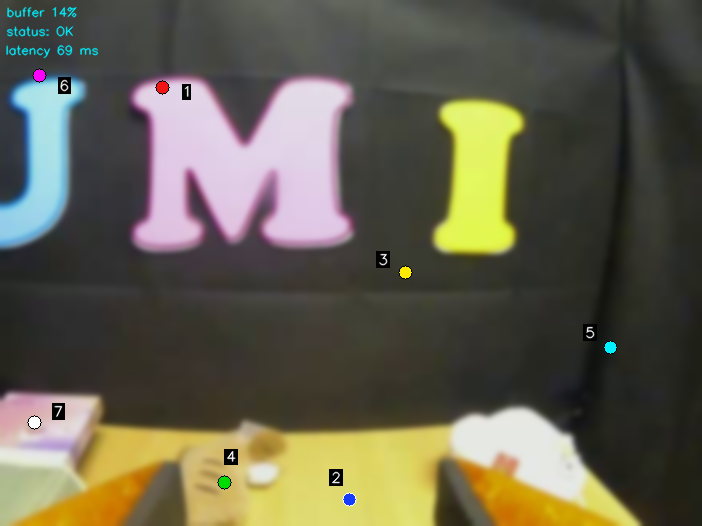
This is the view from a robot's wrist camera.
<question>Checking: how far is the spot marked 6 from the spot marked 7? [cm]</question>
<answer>62.9 cm</answer>
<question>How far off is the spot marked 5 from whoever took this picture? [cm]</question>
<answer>102.0 cm</answer>
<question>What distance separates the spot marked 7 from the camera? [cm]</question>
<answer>58.1 cm</answer>
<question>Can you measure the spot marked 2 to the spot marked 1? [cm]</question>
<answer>75.4 cm</answer>
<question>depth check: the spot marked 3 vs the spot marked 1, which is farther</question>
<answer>the spot marked 3</answer>
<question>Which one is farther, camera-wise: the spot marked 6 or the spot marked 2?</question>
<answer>the spot marked 6</answer>
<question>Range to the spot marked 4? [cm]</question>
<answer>56.2 cm</answer>
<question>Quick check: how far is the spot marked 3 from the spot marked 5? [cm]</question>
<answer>51.5 cm</answer>
